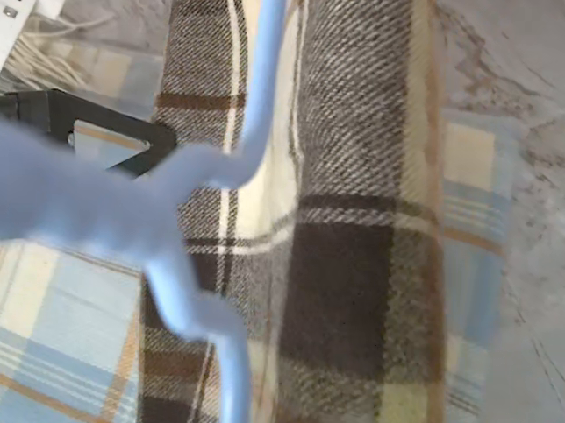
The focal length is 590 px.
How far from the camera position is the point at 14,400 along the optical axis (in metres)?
0.46

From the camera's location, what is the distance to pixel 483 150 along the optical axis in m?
0.43

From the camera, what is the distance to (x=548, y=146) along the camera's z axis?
0.44 m

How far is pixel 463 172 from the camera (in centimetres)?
43.6

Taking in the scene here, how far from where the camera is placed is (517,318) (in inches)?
16.63

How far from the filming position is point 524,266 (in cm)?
42.7

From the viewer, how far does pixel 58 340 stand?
46.3 centimetres

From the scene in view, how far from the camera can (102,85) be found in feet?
1.64
